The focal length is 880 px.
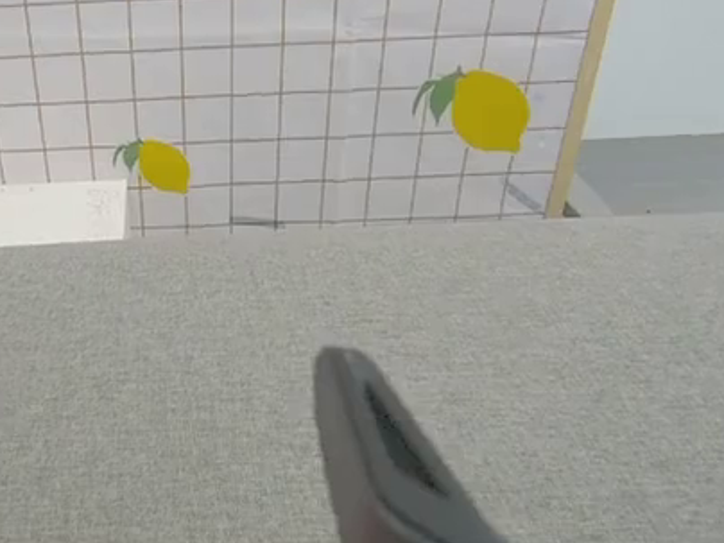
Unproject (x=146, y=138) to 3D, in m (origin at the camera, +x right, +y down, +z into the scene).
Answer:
(-0.220, -0.140, 0.887)

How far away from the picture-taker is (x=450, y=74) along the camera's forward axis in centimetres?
92.5

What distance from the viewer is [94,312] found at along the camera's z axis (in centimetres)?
35.6

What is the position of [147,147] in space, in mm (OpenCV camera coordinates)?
(-220, -132, 894)

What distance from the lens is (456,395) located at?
1.074ft

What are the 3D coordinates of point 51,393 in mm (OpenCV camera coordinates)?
(-113, 44, 305)

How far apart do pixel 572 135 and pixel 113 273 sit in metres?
0.697

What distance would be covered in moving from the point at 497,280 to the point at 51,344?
0.628 feet

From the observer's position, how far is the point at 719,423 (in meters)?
0.330

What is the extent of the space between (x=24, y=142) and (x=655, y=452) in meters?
0.724

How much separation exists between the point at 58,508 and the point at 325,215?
28.89 inches

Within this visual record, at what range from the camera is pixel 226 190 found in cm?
94.0

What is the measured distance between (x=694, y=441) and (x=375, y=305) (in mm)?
123

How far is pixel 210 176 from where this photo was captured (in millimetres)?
929

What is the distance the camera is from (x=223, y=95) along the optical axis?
88.3 centimetres

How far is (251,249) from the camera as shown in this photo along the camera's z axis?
0.417 meters

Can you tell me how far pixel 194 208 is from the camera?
3.089ft
